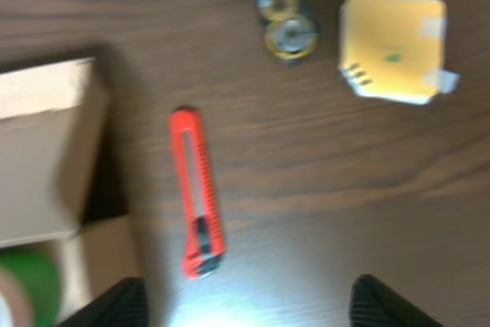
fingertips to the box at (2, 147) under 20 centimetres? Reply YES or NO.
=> NO.
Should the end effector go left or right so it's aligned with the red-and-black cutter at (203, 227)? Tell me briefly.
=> From what I can see, left.
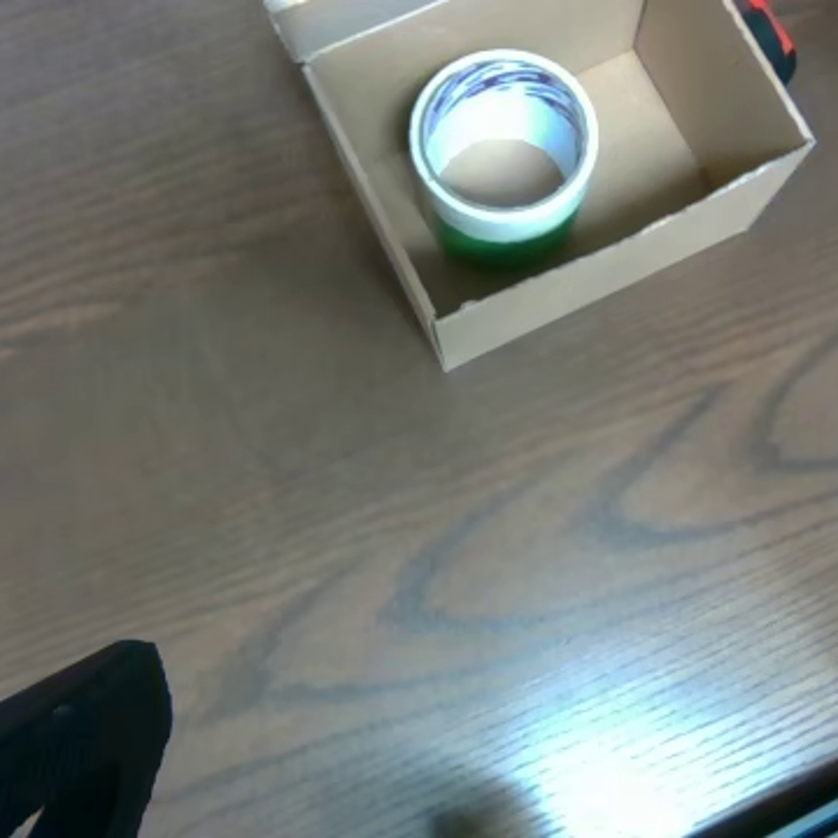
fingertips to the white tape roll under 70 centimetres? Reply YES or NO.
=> YES.
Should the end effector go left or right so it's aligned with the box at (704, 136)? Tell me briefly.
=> From what I can see, right.
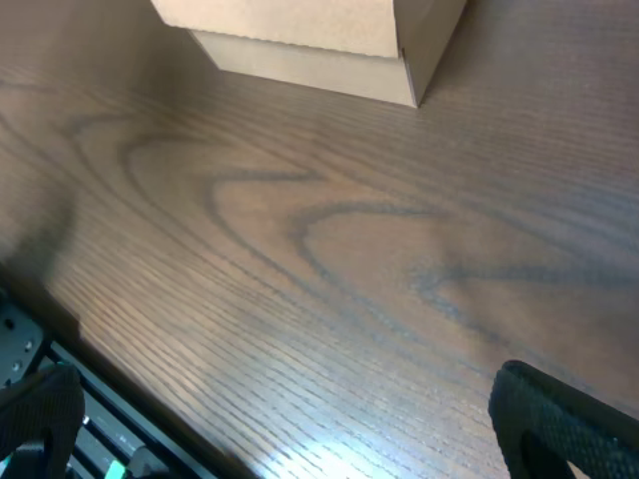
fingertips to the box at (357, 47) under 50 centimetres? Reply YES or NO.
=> YES.
